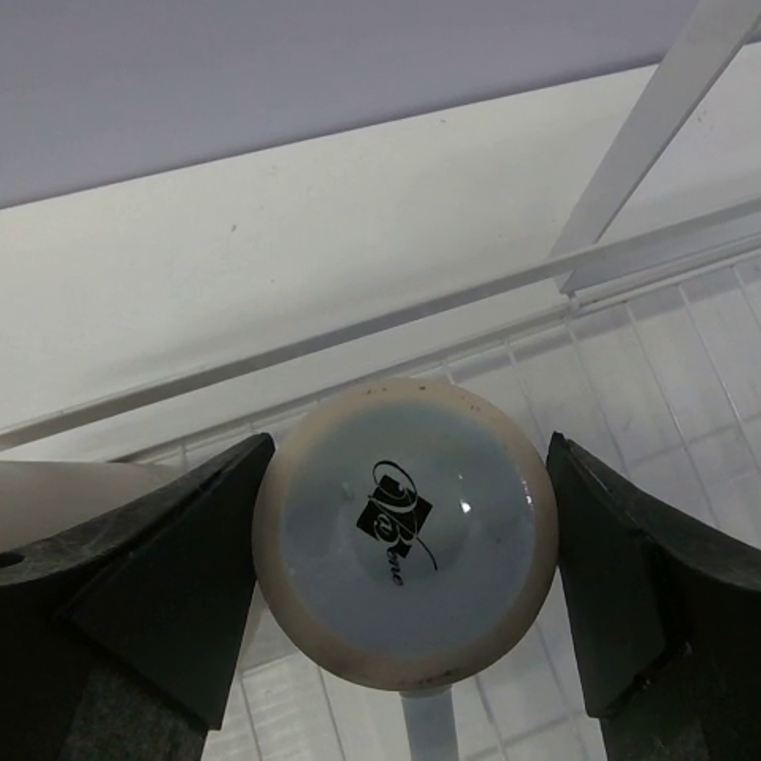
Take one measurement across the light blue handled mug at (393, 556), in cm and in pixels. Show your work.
True size ≈ 6.5 cm
Edge pixels: (329, 671), (481, 400)
Size in pixels = √((481 − 329)² + (671 − 400)²) = 311 px
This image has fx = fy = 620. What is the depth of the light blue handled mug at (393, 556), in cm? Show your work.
Distance = focal length × true size ÷ size in pixels = 620 × 6.5 ÷ 311 = 13.0 cm
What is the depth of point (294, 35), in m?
0.253
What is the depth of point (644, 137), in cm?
15.0
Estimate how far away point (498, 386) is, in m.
0.289
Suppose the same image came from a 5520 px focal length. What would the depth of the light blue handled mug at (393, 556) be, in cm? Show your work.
Distance = focal length × true size ÷ size in pixels = 5520 × 6.5 ÷ 311 = 115.4 cm
